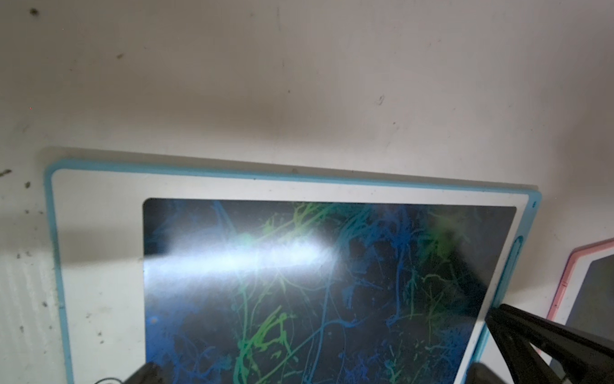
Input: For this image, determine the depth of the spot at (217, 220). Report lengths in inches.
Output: 5.4
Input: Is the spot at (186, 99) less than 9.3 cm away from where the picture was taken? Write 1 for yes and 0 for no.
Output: 0
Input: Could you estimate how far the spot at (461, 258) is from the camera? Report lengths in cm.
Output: 21.1
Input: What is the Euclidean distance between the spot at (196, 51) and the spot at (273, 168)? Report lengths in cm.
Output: 5.3
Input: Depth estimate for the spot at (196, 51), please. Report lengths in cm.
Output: 11.7
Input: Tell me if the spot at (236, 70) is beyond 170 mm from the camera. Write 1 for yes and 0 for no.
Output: 0
